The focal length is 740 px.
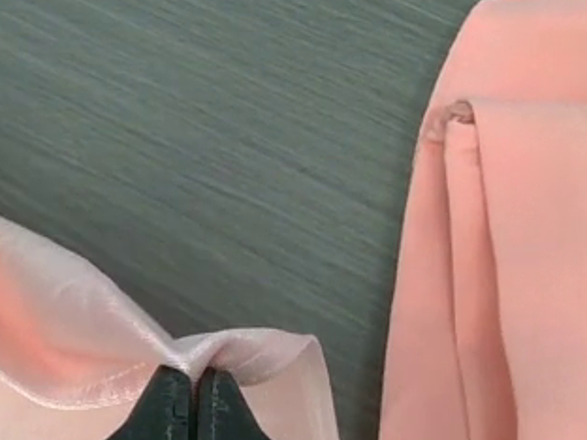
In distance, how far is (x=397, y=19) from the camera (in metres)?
0.336

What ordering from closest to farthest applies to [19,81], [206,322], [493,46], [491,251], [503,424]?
1. [503,424]
2. [491,251]
3. [206,322]
4. [493,46]
5. [19,81]

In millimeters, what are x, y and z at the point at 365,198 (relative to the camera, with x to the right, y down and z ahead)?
(28, -8, 304)

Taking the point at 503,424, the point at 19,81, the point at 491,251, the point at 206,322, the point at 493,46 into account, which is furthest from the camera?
the point at 19,81

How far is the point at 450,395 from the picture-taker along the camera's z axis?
24.1cm

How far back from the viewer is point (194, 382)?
0.136m

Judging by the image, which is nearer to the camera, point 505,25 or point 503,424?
point 503,424

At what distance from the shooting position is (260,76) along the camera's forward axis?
0.327 m

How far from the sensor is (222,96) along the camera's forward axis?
32.4cm

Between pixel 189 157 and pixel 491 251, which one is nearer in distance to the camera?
pixel 491 251

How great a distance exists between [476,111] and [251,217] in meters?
0.094

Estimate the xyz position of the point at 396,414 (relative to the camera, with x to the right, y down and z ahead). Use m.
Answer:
(0.034, 0.065, 0.243)

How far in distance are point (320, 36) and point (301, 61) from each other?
14 millimetres

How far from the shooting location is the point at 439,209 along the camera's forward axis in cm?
27.4

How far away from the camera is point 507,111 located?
0.893 feet

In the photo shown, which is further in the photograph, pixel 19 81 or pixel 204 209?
pixel 19 81

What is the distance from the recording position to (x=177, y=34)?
0.336 m

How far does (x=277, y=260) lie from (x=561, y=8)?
0.484 feet

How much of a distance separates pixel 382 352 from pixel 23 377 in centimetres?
13.4

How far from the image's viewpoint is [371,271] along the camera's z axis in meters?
0.292

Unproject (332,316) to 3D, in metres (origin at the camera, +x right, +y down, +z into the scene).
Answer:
(0.014, 0.038, 0.285)

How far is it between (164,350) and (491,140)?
0.158m

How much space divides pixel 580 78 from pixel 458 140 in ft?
0.182
